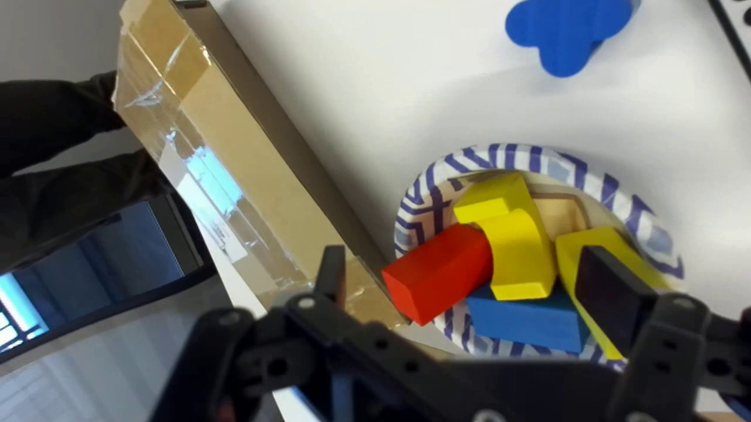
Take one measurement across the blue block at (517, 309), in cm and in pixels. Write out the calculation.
Actual size ~ 6.2 cm
Edge pixels: (465, 301), (583, 321)
Size in pixels = sqrt((583 - 465)**2 + (321 - 301)**2) = 120 px
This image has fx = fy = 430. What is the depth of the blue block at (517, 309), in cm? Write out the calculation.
Distance from the camera = focal length * actual size / size in pixels = 430 * 6.2 / 120 = 22.2 cm
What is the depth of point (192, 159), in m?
0.304
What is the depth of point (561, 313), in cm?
21.2
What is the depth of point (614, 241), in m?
0.205
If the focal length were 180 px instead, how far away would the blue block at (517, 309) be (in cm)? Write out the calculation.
Distance from the camera = focal length * actual size / size in pixels = 180 * 6.2 / 120 = 9.3 cm
